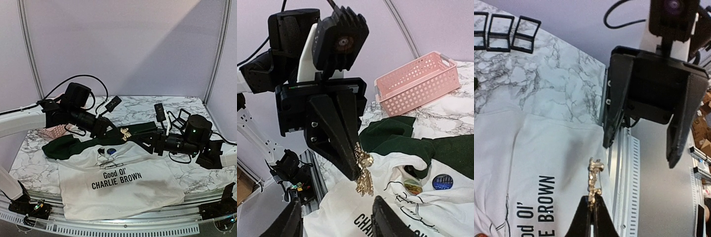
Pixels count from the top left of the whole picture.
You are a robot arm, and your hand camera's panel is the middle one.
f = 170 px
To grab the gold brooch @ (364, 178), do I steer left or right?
right
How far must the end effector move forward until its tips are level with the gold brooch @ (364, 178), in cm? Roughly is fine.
3
